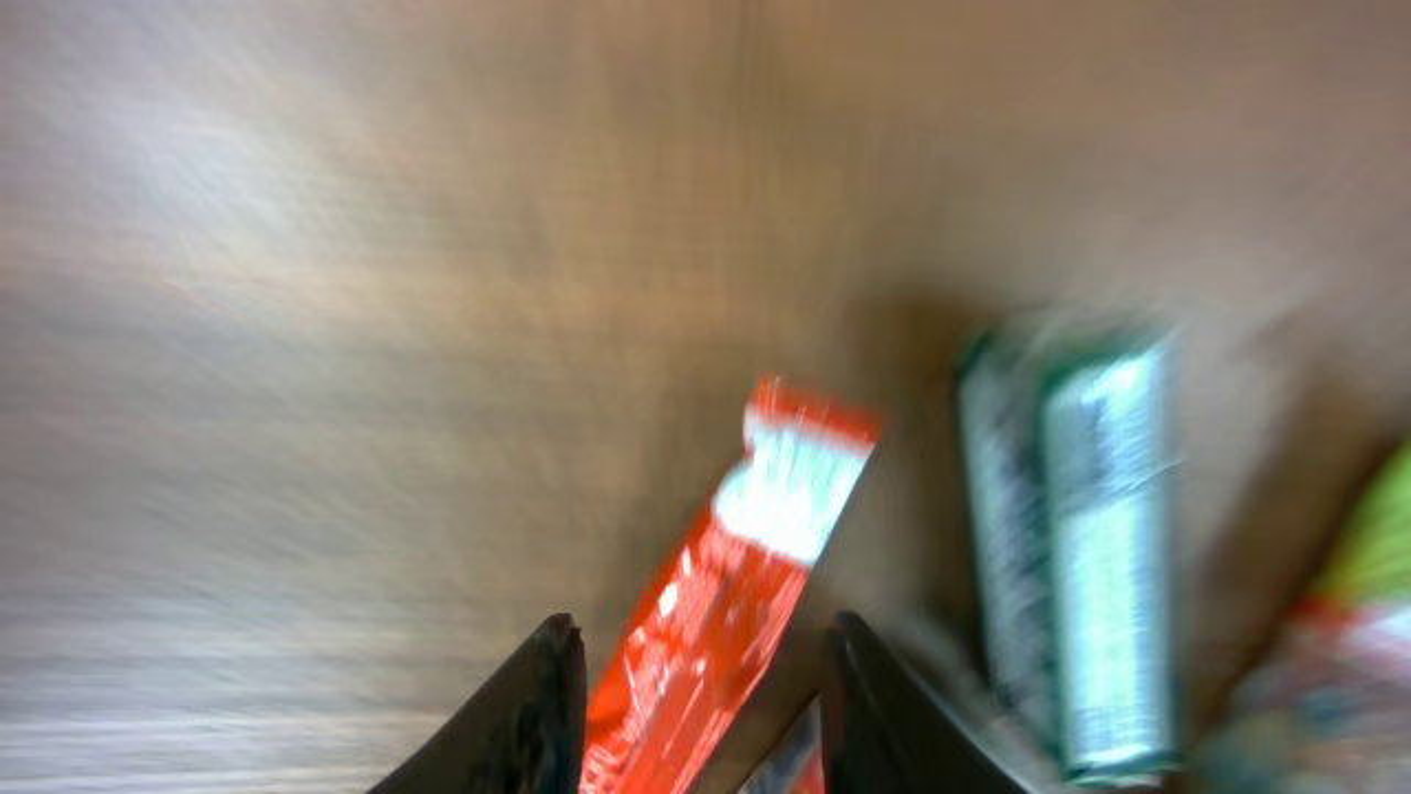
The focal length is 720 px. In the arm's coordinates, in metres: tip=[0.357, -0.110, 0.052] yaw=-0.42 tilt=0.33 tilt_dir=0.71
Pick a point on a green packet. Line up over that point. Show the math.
Green packet: at (1065, 437)
Spot straight below the gripper: (661, 505)
Error right in the image ≈ 0.074 m
Error up in the image ≈ 0.021 m
Image right, in the arm's axes = (cos(yaw), sin(yaw)) = (cos(-0.42), sin(-0.42)) = (0.913, -0.408)
Image up, in the arm's axes = (-sin(yaw), cos(yaw)) = (0.408, 0.913)
Move = error right * image right + error up * image up = 0.074 * (0.913, -0.408) + 0.021 * (0.408, 0.913) = (0.076, -0.011) m
Goal = tip + move = (0.357, -0.110) + (0.076, -0.011) = (0.433, -0.121) m
Length of the move = sqrt(0.076^2 + (-0.011)^2) = 0.077 m
Lined up before moving (within 0.02 m)? 0.077 >= 0.02, so no
